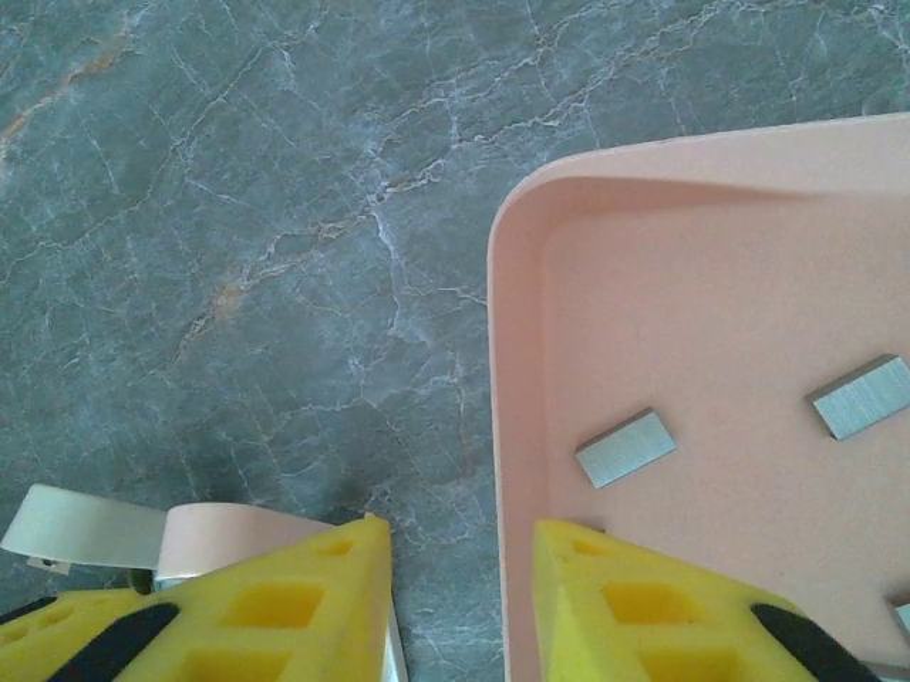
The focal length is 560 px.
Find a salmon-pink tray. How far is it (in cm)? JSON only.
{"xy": [700, 280], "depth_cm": 15.4}
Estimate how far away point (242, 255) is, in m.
0.19
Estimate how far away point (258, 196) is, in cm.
18.7
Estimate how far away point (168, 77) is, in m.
0.19
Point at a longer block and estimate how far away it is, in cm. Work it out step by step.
Location: (873, 391)
Endpoints: (852, 372), (878, 421)
Size in pixels = √((878 − 852)² + (421 − 372)²) = 55 px
True size ≈ 1.4 cm
Depth = focal length × true size / size in pixels = 560 × 1.4 / 55 = 14.3 cm
